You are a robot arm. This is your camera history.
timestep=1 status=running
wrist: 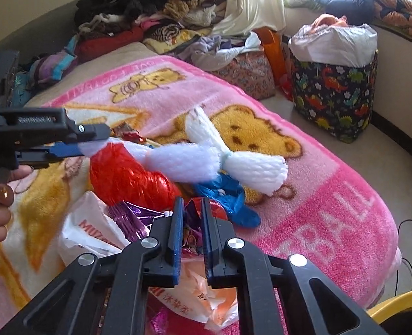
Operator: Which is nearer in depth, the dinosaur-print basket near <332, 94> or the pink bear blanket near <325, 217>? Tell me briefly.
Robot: The pink bear blanket is closer.
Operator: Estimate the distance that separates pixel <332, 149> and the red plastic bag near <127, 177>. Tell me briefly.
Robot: Somewhere around 106.8 cm.
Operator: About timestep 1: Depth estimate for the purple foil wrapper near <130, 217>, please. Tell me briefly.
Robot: 13.6 cm.
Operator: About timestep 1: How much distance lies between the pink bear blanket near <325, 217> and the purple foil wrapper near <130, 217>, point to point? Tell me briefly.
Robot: That's roughly 19.2 cm.
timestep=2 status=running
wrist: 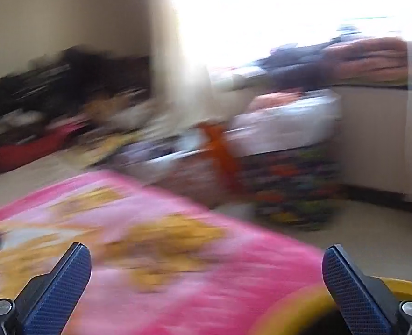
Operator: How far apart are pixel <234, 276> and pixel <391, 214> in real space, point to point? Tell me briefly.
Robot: roughly 128.3 cm
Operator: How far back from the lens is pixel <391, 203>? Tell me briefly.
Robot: I'd estimate 132.1 cm.
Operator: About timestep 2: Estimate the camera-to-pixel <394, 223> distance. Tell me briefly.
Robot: It's 119.3 cm away.
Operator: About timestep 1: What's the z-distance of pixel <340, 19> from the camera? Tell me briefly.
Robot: Looks like 67.5 cm.
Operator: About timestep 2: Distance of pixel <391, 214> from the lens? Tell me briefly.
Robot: Roughly 127.0 cm.
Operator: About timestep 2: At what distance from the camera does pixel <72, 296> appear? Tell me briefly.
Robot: I'd say 9.6 cm.
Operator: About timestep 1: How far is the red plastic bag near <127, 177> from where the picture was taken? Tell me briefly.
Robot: That's 16.5 cm.
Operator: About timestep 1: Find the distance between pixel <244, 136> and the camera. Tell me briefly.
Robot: Roughly 28.2 cm.
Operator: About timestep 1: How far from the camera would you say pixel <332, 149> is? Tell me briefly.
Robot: 93.0 cm from the camera.
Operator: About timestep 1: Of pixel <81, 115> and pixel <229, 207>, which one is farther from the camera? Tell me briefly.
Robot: Pixel <81, 115> sits farther back.
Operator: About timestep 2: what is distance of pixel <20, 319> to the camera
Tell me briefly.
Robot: Around 6.6 cm.
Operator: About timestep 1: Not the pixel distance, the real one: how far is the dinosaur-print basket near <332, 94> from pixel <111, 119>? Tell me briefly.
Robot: Approximately 96.3 cm.
